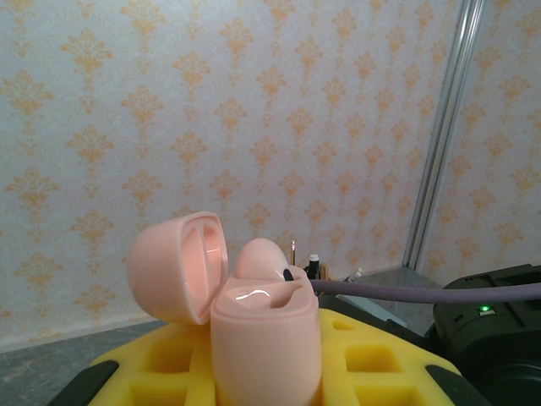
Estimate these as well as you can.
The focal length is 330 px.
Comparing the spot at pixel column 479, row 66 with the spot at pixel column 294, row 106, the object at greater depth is the spot at pixel column 479, row 66.
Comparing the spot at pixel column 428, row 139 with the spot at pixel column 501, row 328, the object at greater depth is the spot at pixel column 428, row 139.
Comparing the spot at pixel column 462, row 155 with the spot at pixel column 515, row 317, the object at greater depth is the spot at pixel column 462, row 155.
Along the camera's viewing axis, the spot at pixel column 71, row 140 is 46 cm out.
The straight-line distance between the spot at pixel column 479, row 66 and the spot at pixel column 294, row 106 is 48 cm.
